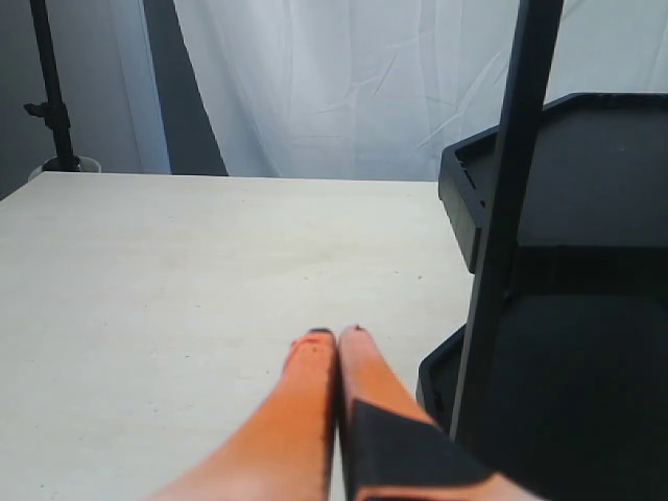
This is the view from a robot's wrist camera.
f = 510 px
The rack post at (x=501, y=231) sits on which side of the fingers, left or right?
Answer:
right
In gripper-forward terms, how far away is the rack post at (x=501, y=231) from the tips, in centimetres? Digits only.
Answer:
7.5
